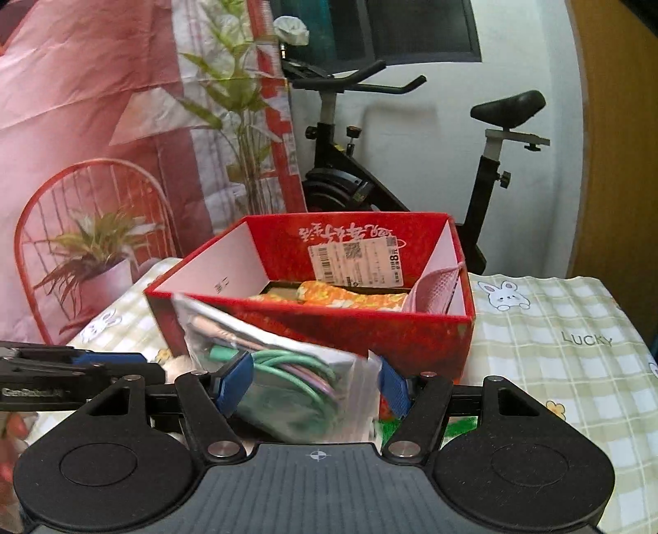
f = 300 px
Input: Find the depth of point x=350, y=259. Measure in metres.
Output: 0.436
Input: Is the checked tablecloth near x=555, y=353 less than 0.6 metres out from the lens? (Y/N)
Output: Y
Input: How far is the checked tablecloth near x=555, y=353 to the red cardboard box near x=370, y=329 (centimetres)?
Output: 26.7
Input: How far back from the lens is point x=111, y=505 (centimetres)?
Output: 3.4
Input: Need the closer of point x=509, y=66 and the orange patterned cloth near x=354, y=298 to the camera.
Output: orange patterned cloth near x=354, y=298
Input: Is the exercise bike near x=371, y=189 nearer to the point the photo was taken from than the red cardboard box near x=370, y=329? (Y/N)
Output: N
